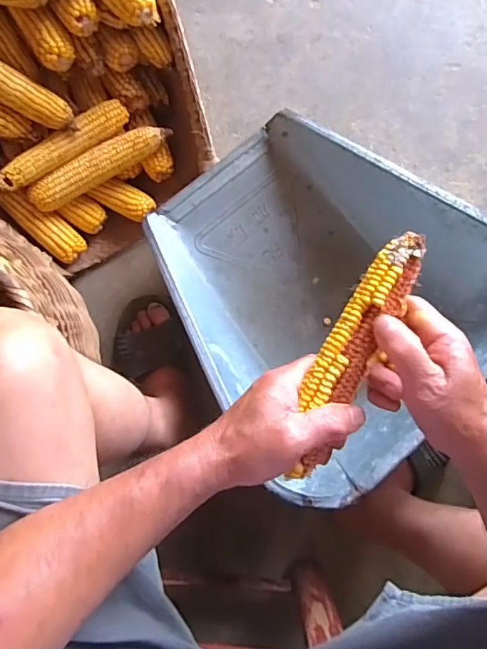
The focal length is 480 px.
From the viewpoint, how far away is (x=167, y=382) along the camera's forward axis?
0.735 m

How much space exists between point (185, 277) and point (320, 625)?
1.517 feet

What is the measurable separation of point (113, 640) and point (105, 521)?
5.15 inches

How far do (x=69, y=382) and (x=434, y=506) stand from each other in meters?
0.455

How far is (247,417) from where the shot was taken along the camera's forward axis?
14.21 inches

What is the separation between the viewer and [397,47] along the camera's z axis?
2.703 feet

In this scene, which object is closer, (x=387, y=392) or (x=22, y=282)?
(x=387, y=392)

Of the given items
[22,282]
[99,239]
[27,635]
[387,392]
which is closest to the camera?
[27,635]

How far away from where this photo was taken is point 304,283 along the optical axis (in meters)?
0.784

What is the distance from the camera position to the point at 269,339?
2.562 feet

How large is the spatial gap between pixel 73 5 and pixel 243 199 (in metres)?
0.349

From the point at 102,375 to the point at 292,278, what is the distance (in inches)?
15.91

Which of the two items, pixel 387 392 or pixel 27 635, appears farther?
pixel 387 392

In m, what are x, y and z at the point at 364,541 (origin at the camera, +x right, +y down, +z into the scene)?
(0.192, 0.338, 0.804)

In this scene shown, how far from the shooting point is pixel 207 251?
0.747 m

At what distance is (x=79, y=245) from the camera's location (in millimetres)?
758

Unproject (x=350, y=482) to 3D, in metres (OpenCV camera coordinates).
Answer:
(0.123, 0.178, 0.578)

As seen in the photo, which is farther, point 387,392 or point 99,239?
point 99,239

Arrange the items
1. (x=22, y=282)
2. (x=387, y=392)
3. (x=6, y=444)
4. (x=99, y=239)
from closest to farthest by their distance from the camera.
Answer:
(x=6, y=444), (x=387, y=392), (x=22, y=282), (x=99, y=239)

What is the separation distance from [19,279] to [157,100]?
393 millimetres

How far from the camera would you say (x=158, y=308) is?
2.585 feet

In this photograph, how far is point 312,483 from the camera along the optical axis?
59.6 cm

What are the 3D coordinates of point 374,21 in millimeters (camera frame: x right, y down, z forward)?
(242, -561, 825)
